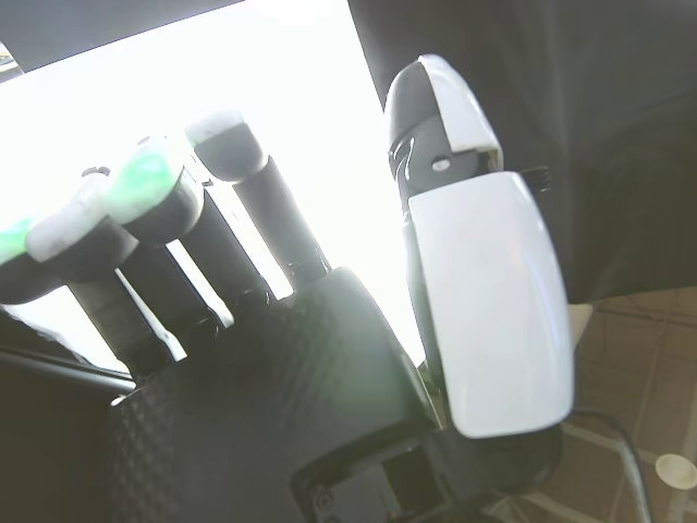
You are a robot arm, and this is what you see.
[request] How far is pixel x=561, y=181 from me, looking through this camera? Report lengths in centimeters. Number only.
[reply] 78.7
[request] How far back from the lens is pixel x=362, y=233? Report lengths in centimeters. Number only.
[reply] 62.2
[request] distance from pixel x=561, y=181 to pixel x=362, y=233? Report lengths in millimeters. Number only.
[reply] 493
